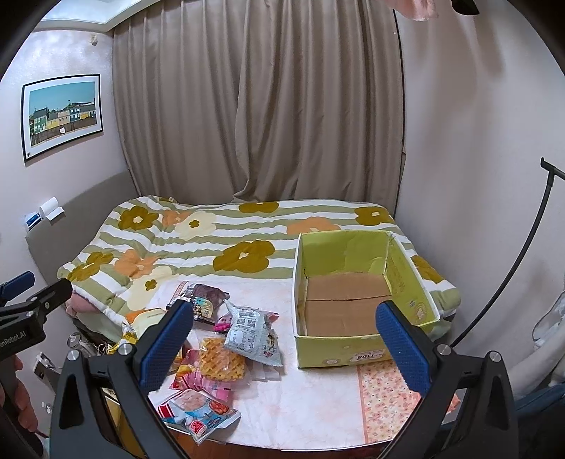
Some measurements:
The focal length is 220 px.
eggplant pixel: not in this picture
open yellow-green cardboard box position in the image: (352, 357)
the spot at (206, 188) depth: 167 cm
